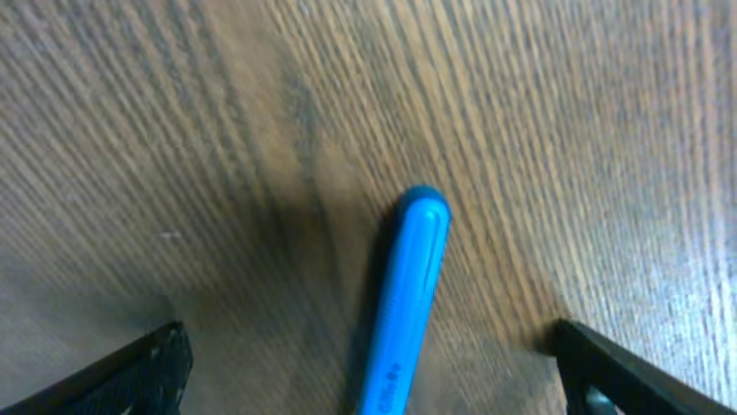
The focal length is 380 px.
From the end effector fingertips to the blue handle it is 2.3 centimetres.
